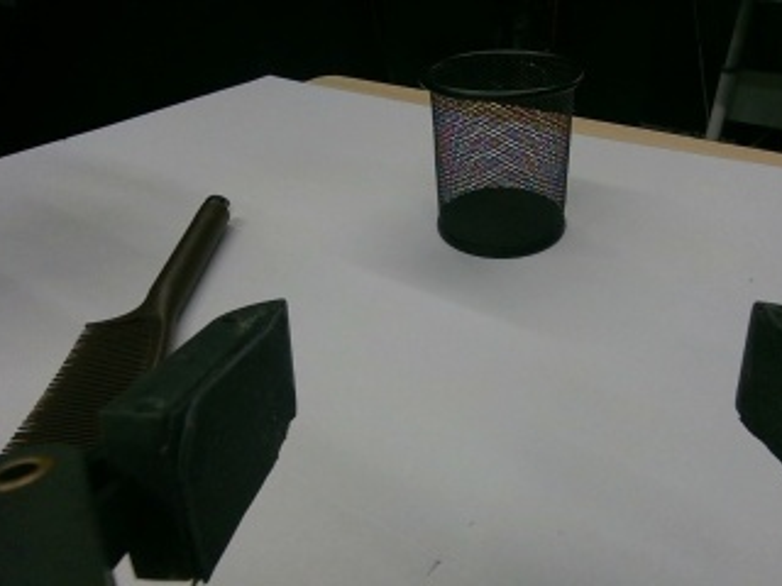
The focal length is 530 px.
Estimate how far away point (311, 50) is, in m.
1.495
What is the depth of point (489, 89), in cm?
30.2
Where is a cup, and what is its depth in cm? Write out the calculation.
Location: (509, 201)
Opposite edges: (488, 254), (504, 50)
Size in the image = sqrt((504 - 488)^2 + (254 - 50)^2) = 205 px
Actual size: about 12.5 cm
Depth = focal length * actual size / size in the image = 530 * 12.5 / 205 = 32.3 cm
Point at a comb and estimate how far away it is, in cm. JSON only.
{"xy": [120, 345], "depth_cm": 25.1}
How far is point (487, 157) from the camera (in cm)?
28.1
